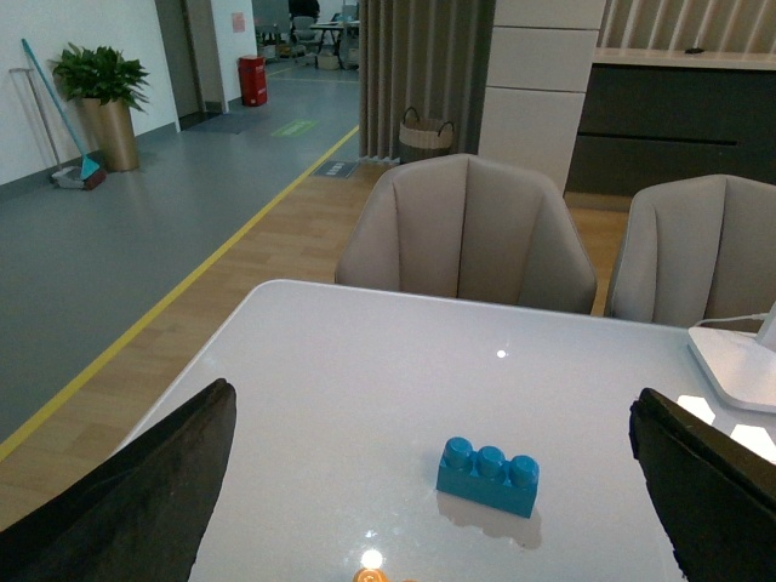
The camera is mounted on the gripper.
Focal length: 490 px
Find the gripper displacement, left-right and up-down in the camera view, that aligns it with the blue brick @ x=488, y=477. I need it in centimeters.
Right: 8.6 centimetres, down: 30.3 centimetres.

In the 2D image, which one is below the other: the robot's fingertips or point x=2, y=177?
The robot's fingertips.

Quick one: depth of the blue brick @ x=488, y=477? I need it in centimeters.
45.2 centimetres.

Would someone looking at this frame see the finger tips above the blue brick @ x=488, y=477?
Yes.

